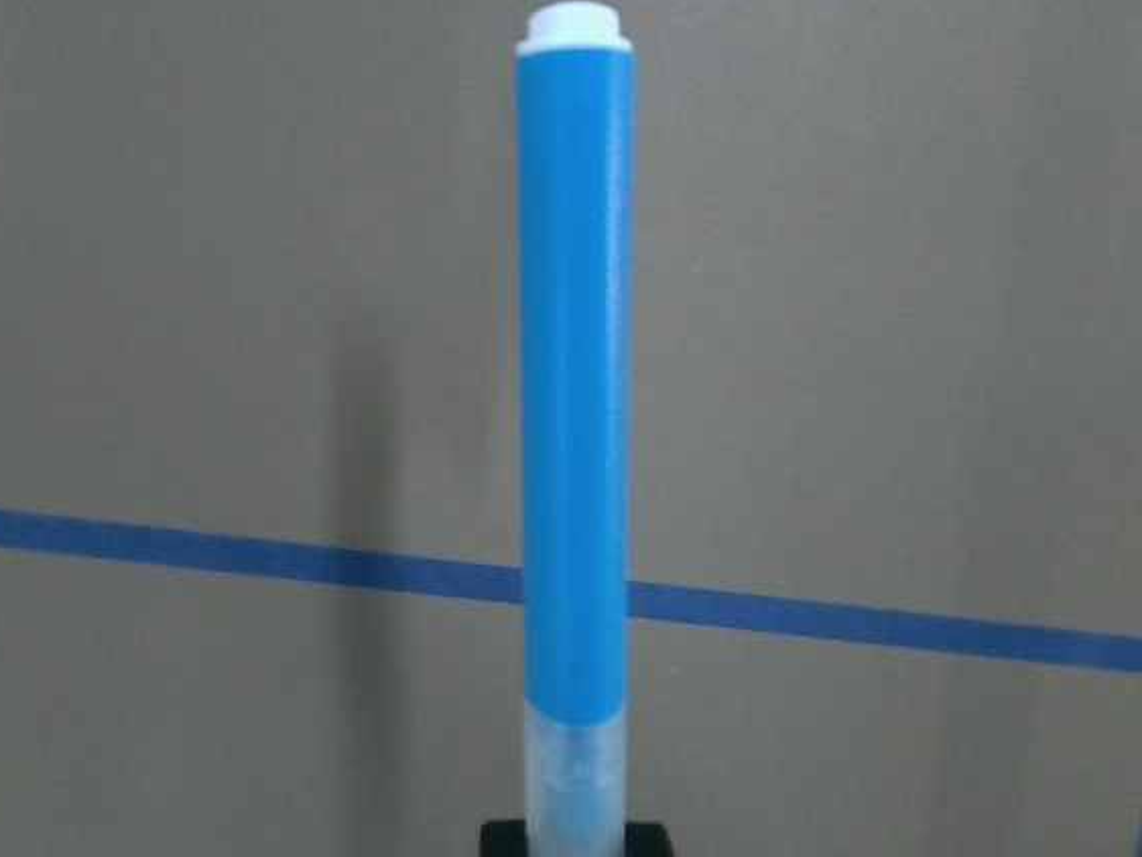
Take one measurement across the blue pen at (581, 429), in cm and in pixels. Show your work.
True size ≈ 1.3 cm
Edge pixels: (525, 429), (626, 429)
Apparent size = 626 − 525 = 101 px
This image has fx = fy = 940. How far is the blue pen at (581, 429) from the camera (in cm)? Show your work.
Depth = focal length × true size ÷ apparent size = 940 × 1.3 ÷ 101 = 12.1 cm
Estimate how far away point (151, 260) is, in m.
0.239
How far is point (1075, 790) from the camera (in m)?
0.265
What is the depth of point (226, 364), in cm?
24.3
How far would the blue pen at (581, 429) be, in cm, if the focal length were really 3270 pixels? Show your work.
Depth = focal length × true size ÷ apparent size = 3270 × 1.3 ÷ 101 = 42.1 cm
